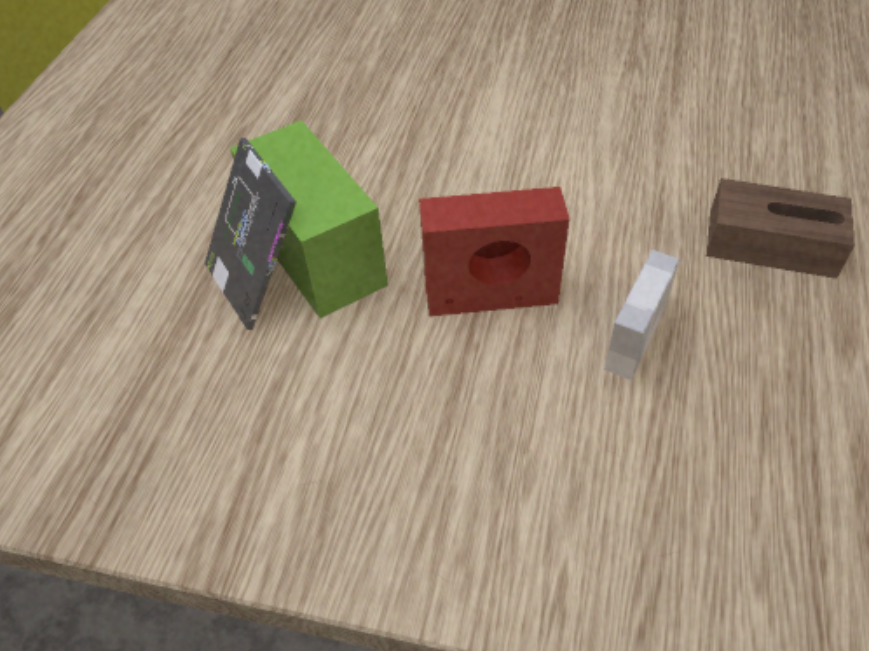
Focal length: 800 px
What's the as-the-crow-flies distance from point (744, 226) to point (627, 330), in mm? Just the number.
134
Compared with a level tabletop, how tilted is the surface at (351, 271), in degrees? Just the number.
90
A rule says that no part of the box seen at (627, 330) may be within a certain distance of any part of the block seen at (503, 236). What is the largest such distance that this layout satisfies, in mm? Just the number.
46
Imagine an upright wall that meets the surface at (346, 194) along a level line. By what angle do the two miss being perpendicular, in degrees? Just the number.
0
